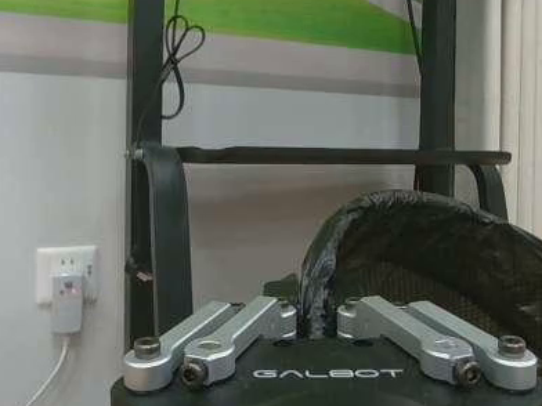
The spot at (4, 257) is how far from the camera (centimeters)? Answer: I'd say 79.8 cm.
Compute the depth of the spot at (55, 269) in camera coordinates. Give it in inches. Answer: 32.3 in from the camera.
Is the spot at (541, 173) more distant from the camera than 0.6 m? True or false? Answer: True.
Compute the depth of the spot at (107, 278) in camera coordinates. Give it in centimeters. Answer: Around 85.9 cm.
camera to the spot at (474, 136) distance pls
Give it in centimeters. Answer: 99.8 cm from the camera.
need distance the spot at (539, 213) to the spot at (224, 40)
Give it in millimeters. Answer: About 671 mm apart.
